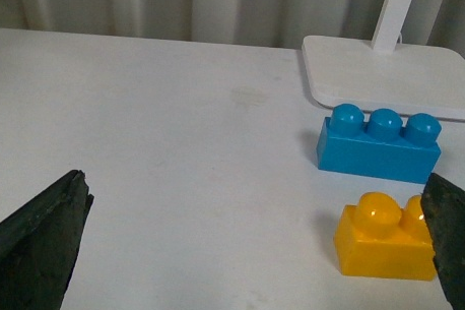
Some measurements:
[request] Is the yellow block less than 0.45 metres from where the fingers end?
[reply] Yep
